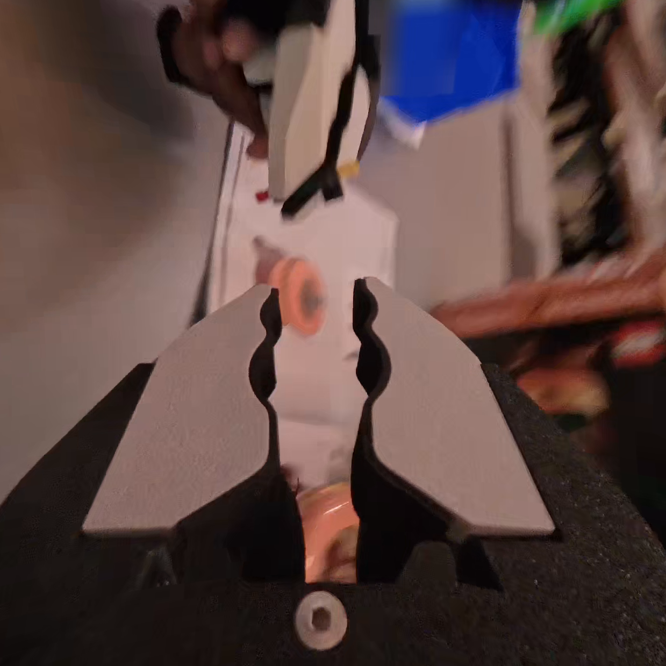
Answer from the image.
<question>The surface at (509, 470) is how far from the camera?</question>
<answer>That's 7.3 cm.</answer>
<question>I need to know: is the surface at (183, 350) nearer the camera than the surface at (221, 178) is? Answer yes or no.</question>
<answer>Yes</answer>
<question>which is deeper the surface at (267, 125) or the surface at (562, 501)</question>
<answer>the surface at (267, 125)</answer>
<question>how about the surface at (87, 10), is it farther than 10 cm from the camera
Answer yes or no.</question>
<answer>Yes</answer>
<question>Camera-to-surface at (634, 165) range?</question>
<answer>Close to 167.1 cm.</answer>
